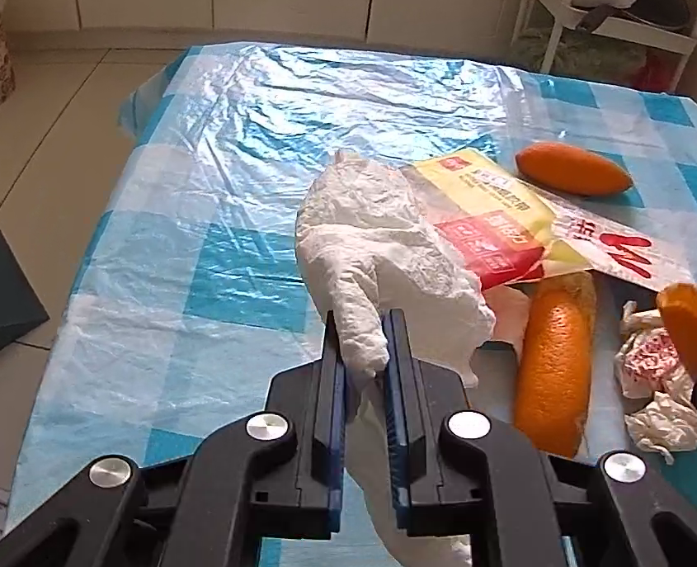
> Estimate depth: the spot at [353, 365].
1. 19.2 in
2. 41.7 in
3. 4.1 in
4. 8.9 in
3.
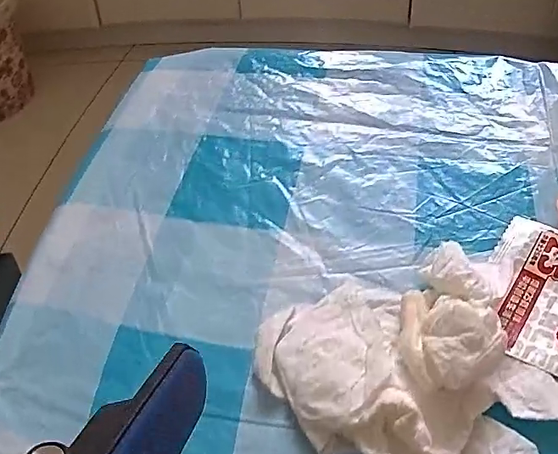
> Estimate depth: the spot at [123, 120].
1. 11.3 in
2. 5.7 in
1.
